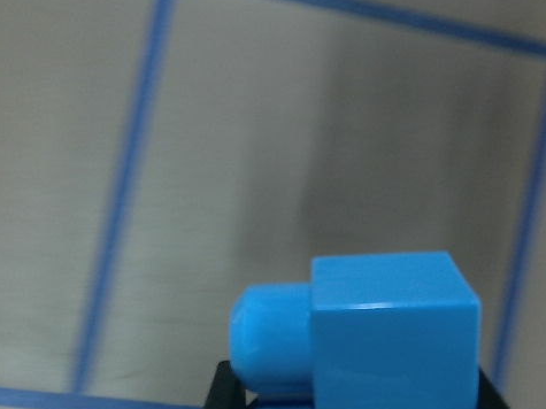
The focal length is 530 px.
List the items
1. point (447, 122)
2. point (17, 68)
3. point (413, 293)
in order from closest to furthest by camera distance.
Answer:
point (413, 293) < point (17, 68) < point (447, 122)

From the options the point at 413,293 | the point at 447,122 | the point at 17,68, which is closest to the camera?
the point at 413,293

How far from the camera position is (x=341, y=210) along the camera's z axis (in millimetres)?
316

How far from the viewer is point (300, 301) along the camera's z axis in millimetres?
147

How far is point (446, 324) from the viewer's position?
12.7 cm

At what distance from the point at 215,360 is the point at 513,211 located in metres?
0.204

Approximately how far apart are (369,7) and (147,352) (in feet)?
0.780

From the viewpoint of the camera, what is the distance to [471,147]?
323 mm

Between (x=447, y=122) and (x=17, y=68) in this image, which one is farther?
(x=447, y=122)

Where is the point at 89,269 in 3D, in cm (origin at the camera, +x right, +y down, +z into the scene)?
(-10.1, 3.6, 30.3)

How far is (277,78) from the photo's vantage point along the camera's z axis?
0.308 meters

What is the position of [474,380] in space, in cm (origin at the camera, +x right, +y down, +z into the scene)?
(4.9, 4.3, 12.9)

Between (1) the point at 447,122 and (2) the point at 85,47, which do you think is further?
(1) the point at 447,122

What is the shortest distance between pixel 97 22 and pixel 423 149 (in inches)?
7.92

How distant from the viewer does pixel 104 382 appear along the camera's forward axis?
1.007 ft

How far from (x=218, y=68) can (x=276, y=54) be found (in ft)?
0.112

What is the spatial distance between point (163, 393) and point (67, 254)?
9.5 centimetres

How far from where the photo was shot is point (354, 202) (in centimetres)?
31.7

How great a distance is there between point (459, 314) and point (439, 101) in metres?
0.220

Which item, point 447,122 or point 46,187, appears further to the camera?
point 447,122

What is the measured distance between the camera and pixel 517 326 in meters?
0.333

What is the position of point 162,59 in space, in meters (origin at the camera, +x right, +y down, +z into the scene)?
(-0.062, -0.082, 0.301)

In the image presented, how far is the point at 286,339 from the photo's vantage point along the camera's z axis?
141mm
